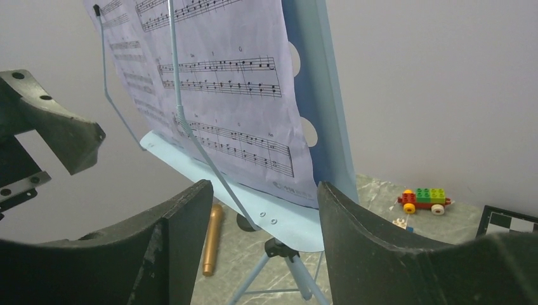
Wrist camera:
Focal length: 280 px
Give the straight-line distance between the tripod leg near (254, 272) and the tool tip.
Roughly 40.3 cm
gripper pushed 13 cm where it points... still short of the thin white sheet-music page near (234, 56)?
No
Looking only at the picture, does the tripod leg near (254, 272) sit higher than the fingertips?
No
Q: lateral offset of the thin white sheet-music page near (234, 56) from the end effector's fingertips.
Left: 1.9 cm
